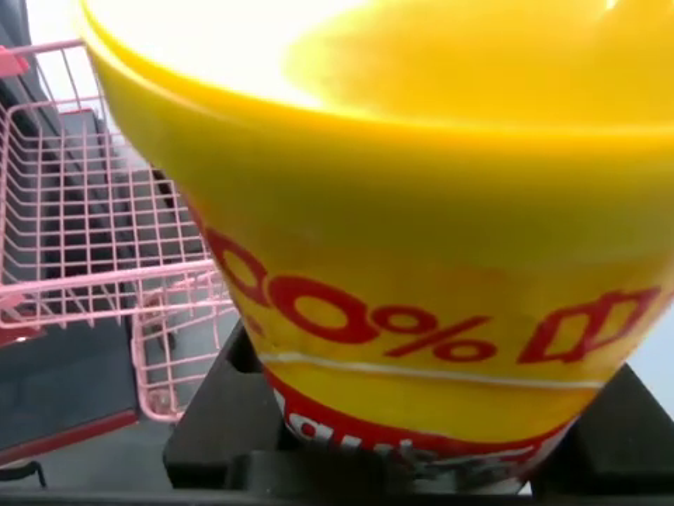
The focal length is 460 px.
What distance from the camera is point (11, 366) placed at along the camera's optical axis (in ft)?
3.111

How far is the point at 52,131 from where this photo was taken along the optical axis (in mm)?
622

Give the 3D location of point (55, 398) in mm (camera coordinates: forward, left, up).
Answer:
(934, 544, -283)

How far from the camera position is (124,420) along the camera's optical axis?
0.942 m

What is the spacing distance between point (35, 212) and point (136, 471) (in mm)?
666

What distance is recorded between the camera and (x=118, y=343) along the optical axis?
989 mm

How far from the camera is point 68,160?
24.84 inches

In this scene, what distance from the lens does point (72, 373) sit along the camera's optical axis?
955 millimetres

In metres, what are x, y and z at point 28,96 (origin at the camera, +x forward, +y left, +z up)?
(0.582, 0.369, 0.188)

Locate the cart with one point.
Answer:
(58, 211)

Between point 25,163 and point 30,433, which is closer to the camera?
point 25,163

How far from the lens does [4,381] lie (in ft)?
3.068

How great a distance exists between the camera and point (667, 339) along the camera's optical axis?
1.182 m

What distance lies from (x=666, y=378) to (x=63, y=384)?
1401 millimetres

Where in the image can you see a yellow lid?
(438,211)

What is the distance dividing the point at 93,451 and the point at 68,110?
2.319ft

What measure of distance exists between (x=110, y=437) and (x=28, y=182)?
0.656m
